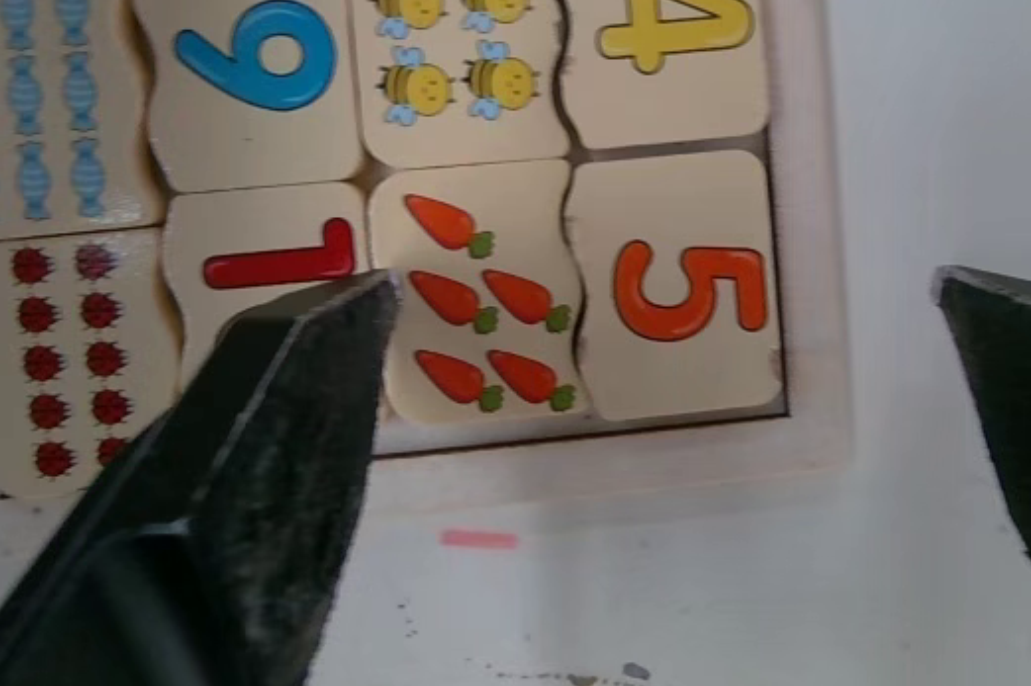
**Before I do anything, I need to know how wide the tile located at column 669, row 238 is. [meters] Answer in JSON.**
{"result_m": 0.027}

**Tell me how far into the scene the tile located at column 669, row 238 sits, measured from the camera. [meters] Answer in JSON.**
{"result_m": 0.108}

